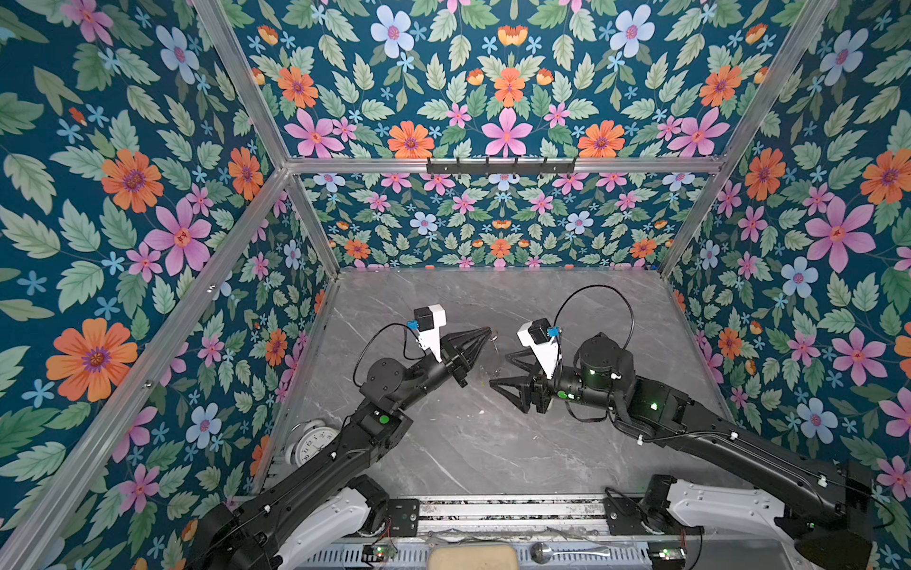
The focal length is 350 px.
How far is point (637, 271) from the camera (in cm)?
125.2
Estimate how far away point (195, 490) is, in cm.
68.9
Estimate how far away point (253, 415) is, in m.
0.863
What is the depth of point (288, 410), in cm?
96.6
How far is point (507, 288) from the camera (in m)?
1.174
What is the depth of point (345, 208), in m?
1.075
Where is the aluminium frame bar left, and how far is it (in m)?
(171, 343), 0.593 m
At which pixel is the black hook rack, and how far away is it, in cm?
(517, 167), 94.0 cm
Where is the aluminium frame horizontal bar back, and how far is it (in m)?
(294, 167), 0.945 m
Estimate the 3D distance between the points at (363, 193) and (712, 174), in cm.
100.0
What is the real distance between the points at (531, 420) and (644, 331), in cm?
46.5
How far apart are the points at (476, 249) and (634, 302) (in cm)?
55.7
